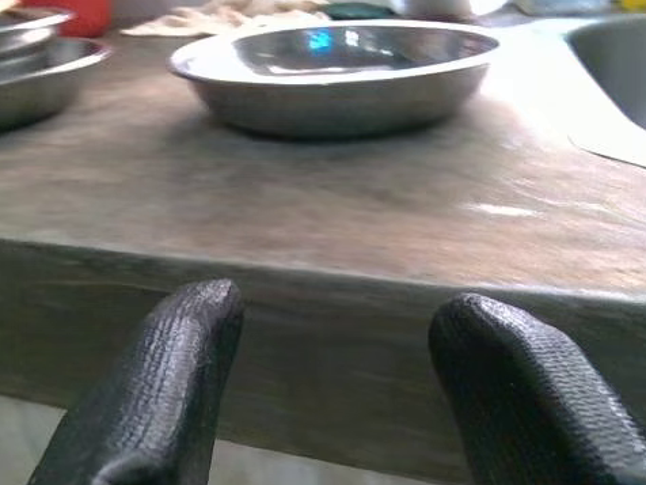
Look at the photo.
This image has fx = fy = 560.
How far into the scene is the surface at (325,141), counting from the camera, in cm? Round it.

24

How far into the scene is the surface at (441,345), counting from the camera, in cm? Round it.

11

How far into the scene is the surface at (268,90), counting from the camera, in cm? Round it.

22

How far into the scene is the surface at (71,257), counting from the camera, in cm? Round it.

17

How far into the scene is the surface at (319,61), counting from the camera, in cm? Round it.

33

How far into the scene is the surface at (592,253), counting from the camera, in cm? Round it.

15

